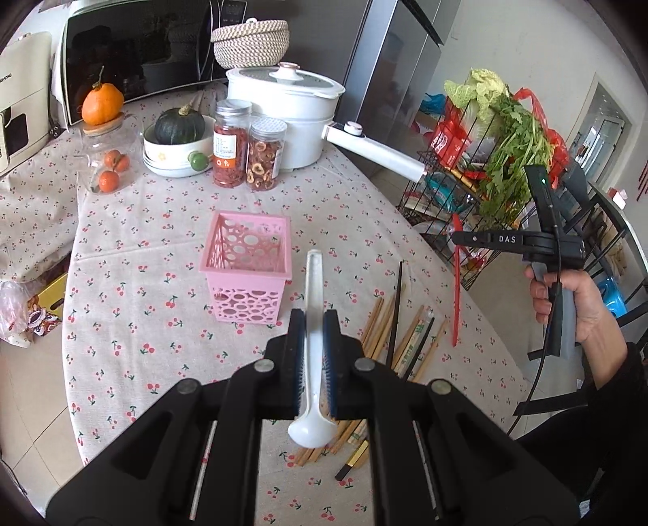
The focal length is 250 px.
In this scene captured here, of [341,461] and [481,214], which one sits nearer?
[341,461]

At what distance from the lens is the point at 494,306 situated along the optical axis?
986 millimetres

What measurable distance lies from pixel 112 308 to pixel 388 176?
4.160 feet

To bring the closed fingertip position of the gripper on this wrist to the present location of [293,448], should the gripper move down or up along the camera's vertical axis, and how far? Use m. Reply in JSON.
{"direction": "down", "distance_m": 0.151}

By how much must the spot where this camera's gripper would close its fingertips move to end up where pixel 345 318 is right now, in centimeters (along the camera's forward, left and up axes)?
(16.9, -4.1, -4.4)

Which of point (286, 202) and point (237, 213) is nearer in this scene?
point (237, 213)

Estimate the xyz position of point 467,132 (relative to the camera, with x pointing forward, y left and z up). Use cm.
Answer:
(40.4, -32.4, 25.6)

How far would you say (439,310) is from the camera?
33.3cm

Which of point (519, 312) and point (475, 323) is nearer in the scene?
point (475, 323)

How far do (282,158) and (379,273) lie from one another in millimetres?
268

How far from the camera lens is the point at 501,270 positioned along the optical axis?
119.7cm

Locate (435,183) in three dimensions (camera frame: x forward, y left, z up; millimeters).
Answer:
(517, -287, 168)

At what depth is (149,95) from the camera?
1.263ft

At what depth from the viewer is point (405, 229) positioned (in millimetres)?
444

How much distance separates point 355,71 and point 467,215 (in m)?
0.47

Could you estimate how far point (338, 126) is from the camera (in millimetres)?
439

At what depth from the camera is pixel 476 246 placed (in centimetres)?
25.7

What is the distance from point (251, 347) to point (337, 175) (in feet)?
1.30

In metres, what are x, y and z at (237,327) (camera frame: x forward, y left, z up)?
(0.260, 0.084, -0.081)

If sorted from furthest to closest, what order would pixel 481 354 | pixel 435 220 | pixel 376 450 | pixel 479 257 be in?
pixel 435 220, pixel 479 257, pixel 481 354, pixel 376 450

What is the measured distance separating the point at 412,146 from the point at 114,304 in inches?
85.39

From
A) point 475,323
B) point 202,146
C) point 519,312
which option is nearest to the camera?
point 475,323

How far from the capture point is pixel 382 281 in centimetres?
35.3

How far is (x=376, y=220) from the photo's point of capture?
444 mm

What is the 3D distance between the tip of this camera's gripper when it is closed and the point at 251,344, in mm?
151

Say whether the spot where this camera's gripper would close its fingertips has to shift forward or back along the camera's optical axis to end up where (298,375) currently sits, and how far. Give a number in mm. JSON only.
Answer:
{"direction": "back", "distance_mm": 58}

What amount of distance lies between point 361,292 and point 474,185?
1.181ft
